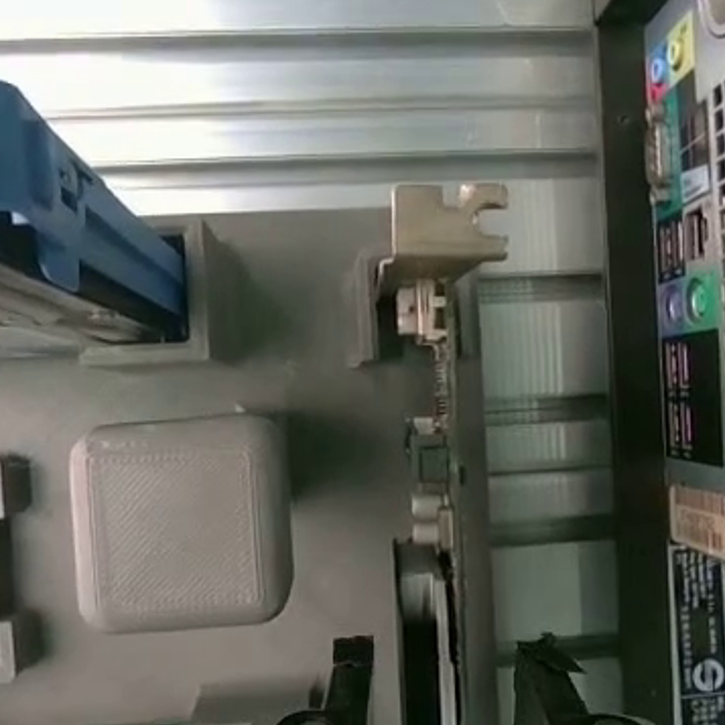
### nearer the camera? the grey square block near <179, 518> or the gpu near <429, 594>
The grey square block

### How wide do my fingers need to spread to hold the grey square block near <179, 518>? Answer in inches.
1.1 in

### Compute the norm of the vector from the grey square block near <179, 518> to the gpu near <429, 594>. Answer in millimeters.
84 mm

